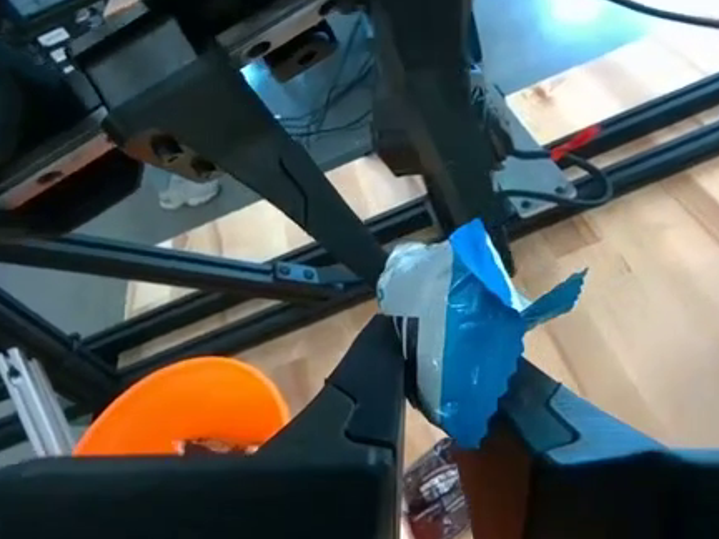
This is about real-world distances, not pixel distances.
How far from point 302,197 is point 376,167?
0.461m

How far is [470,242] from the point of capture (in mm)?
79

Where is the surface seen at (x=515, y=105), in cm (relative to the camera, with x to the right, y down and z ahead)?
(16.3, -17.2, 55.5)

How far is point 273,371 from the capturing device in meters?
0.459

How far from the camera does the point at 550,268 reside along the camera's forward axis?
0.422 metres

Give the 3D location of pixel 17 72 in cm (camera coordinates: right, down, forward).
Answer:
(-7.2, -4.2, 11.7)

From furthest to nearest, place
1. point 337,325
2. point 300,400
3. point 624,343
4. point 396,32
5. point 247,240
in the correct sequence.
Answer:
point 247,240
point 337,325
point 300,400
point 624,343
point 396,32

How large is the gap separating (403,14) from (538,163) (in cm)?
36.2

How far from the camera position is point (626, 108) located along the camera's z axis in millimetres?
495

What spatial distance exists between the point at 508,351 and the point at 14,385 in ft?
1.497

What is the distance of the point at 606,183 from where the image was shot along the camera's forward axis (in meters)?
0.419

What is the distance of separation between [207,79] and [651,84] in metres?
0.525

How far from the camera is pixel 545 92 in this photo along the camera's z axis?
55.2cm

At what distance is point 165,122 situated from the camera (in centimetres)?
11.3

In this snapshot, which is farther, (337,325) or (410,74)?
(337,325)

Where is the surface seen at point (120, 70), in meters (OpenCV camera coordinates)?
(-0.050, -0.041, 0.114)

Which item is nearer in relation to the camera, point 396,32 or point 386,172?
point 396,32

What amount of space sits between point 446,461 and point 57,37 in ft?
4.678

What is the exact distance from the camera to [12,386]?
0.424 metres

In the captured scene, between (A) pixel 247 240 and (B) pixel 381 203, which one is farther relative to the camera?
(A) pixel 247 240

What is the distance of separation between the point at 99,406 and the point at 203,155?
1.428 feet

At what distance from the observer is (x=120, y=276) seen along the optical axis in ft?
1.283

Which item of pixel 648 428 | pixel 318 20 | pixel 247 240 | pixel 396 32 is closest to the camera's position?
pixel 396 32
